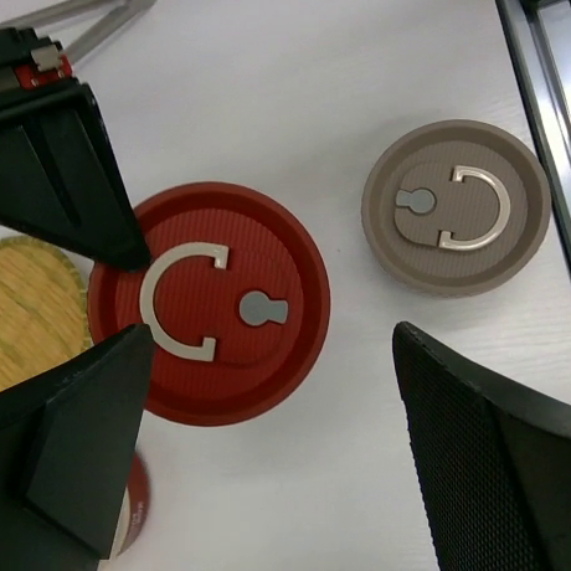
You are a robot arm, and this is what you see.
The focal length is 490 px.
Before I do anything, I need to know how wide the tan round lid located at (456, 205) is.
11.3 cm
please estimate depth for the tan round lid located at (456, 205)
31.1 cm
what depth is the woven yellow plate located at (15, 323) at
47.3 cm
